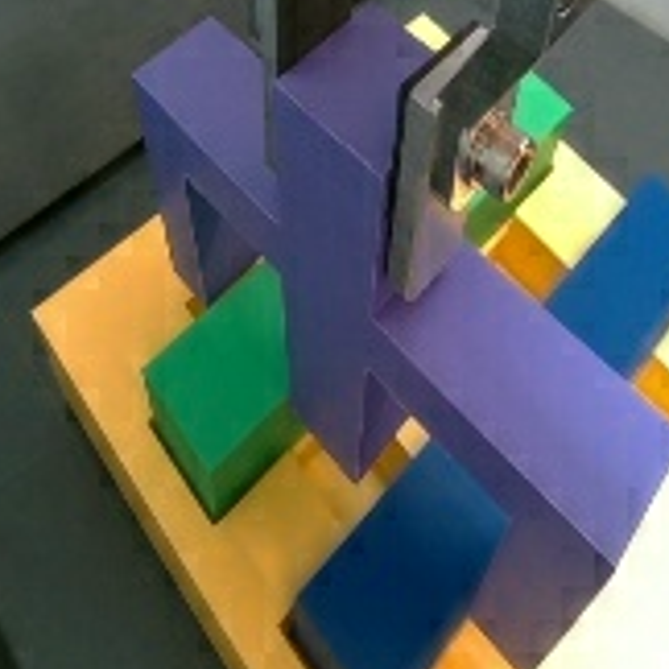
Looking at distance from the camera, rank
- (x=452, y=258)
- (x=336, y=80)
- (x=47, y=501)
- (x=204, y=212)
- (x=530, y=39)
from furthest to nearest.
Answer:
(x=47, y=501)
(x=204, y=212)
(x=452, y=258)
(x=336, y=80)
(x=530, y=39)

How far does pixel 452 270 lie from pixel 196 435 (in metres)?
0.09

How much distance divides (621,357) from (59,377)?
0.725 ft

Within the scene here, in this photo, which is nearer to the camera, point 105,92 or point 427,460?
point 427,460

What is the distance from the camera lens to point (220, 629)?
8.38 inches

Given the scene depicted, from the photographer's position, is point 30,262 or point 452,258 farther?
point 30,262

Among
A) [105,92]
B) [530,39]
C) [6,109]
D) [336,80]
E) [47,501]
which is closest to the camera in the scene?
[530,39]

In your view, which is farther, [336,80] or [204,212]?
[204,212]

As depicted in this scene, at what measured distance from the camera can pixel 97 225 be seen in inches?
13.30

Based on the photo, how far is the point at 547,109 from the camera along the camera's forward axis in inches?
11.09

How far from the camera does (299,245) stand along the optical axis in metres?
0.15

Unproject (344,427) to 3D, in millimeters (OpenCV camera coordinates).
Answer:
(3, 20, 187)

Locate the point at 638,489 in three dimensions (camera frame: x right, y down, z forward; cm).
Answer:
(6.2, 2.4, 13.3)

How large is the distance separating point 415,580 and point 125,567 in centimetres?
13.4

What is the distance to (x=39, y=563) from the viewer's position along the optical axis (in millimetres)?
262

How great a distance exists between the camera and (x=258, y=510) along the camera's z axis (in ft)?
0.74

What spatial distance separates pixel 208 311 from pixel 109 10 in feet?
0.60

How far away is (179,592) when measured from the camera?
0.863 ft

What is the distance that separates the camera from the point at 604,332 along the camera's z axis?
0.772 ft

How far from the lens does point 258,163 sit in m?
0.17

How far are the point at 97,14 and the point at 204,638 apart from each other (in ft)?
0.79

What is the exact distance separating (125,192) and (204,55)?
0.18 metres

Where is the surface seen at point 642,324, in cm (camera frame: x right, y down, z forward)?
(11.2, -0.3, 23.8)
